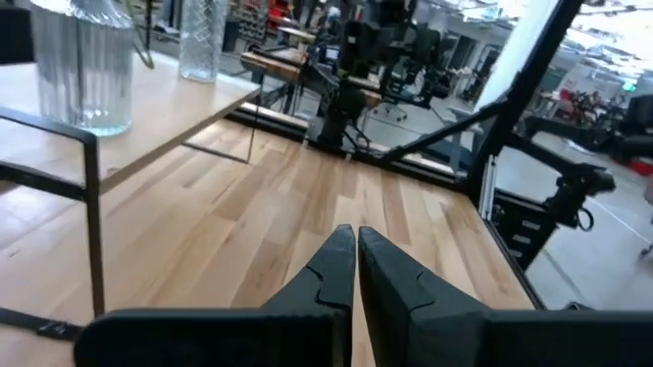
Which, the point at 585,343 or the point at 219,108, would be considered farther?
the point at 219,108

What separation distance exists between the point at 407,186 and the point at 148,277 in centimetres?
55.9

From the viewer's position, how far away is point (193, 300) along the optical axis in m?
0.331

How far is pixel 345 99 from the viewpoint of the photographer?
743 mm

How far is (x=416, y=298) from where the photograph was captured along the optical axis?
0.062 metres

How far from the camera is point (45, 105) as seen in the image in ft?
0.793

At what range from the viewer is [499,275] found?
1.718 ft

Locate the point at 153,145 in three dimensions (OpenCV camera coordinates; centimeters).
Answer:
(-14.7, -3.4, 27.6)

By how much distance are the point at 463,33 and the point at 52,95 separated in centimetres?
434.4

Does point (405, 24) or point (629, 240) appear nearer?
point (405, 24)

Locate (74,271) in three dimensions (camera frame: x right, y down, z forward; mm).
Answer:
(-250, 84, 321)

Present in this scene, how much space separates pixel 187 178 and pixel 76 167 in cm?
31.2

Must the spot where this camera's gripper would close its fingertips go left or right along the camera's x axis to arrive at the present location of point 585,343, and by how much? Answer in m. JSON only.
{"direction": "right", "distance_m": 0.017}

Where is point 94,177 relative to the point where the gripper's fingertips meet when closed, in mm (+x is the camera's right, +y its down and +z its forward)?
(-153, -24, 90)

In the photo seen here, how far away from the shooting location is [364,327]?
35.9cm

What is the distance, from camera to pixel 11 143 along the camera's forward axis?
219mm

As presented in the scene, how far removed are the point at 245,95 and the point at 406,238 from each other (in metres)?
0.340

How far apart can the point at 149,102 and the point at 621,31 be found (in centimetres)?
445.6

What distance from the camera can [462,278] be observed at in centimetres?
49.0

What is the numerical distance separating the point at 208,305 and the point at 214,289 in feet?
0.073

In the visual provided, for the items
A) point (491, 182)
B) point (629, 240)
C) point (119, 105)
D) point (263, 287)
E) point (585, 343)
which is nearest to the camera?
point (585, 343)

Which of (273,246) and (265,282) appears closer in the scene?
(265,282)

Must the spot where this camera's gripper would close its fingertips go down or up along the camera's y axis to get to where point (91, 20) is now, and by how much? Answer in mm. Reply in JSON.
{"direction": "up", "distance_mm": 133}

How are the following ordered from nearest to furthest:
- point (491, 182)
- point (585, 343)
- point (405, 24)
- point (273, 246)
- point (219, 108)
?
1. point (585, 343)
2. point (219, 108)
3. point (273, 246)
4. point (405, 24)
5. point (491, 182)

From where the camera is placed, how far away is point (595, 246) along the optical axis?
9.898ft

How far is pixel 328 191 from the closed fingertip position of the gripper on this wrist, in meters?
0.507

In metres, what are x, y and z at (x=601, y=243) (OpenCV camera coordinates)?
(2.623, 0.549, 3.136)
